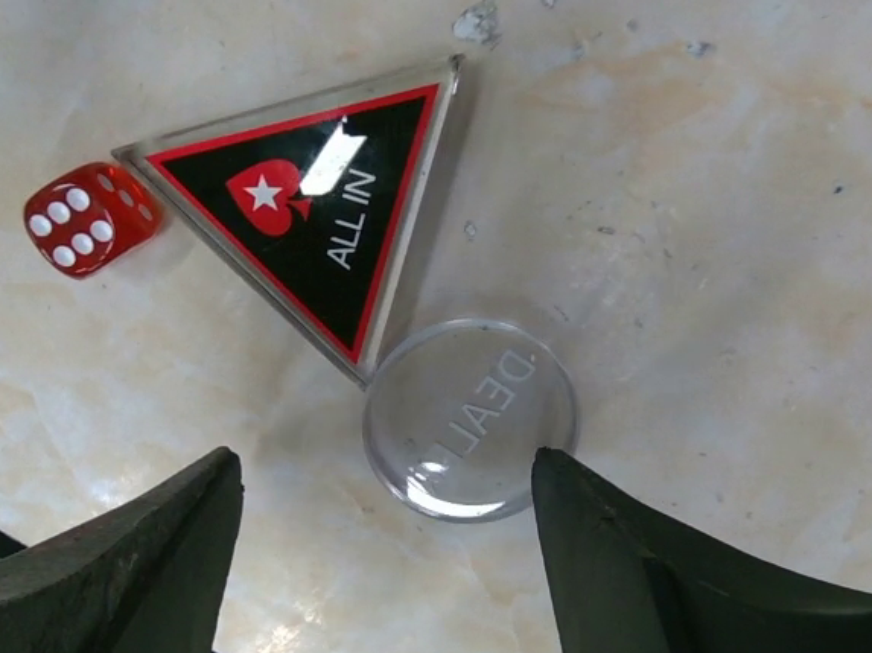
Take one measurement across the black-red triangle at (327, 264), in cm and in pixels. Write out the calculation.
Real size ≈ 5.1 cm
Opposite edges: (292, 120), (352, 362)
Size in pixels = sqrt((352 - 292)^2 + (362 - 120)^2) = 249 px
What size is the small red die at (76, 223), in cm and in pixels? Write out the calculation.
Real size ≈ 2.3 cm
Opposite edges: (38, 247), (140, 186)
Size in pixels = sqrt((140 - 38)^2 + (247 - 186)^2) = 119 px
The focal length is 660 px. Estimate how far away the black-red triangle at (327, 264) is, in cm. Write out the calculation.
Depth = focal length * real size / size in pixels = 660 * 5.1 / 249 = 13.5 cm
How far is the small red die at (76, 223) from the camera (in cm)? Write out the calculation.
Depth = focal length * real size / size in pixels = 660 * 2.3 / 119 = 12.8 cm
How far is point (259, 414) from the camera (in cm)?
15.6
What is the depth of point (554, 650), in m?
0.180
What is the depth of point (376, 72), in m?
0.129
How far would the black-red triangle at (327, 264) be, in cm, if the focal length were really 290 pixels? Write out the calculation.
Depth = focal length * real size / size in pixels = 290 * 5.1 / 249 = 5.9 cm
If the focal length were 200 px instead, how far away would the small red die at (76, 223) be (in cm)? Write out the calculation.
Depth = focal length * real size / size in pixels = 200 * 2.3 / 119 = 3.9 cm
